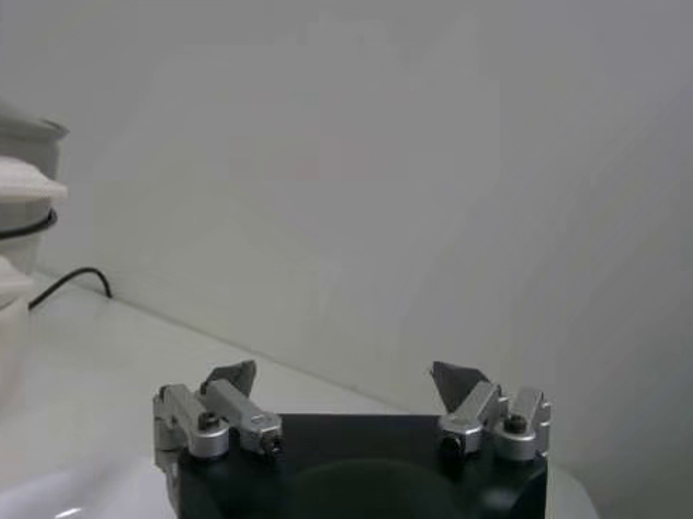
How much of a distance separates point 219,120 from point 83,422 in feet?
1.252

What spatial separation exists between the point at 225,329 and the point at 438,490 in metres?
0.509

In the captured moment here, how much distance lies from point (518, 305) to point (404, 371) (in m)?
0.151

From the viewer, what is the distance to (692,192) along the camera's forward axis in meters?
0.472

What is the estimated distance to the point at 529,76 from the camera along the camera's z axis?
49.4cm

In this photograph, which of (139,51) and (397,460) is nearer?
(397,460)

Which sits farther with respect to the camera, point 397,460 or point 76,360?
point 76,360

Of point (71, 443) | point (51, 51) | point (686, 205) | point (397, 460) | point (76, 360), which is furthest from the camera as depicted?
point (51, 51)

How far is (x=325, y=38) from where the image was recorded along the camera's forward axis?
540 mm

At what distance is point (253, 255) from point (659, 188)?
0.447m

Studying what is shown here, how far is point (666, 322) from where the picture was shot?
49.0cm

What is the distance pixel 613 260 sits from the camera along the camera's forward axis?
0.495 meters

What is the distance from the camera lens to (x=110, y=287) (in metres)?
0.636

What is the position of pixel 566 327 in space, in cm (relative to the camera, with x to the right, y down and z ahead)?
(23.6, 7.4, 51.3)

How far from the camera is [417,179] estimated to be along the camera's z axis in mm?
532

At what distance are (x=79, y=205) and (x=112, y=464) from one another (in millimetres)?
447

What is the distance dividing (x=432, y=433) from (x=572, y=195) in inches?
16.30

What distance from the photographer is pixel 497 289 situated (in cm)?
52.5

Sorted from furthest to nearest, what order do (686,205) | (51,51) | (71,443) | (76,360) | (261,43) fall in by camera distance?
(51,51)
(261,43)
(686,205)
(76,360)
(71,443)

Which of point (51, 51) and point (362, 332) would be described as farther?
point (51, 51)

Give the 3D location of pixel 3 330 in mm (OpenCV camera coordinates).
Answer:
(-245, 51, 319)

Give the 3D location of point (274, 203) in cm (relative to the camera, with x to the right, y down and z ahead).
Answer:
(-8.9, -6.8, 57.3)

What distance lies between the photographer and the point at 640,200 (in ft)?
1.585
